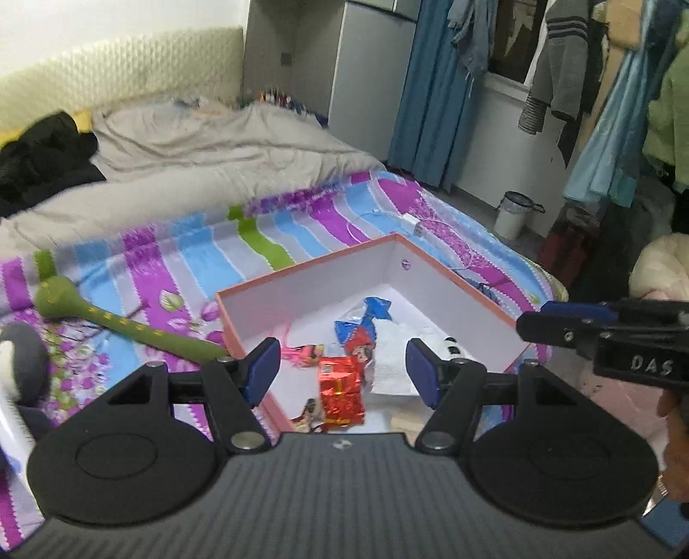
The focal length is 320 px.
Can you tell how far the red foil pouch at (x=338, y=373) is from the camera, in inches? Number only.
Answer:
17
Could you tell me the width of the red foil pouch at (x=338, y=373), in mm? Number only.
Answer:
53
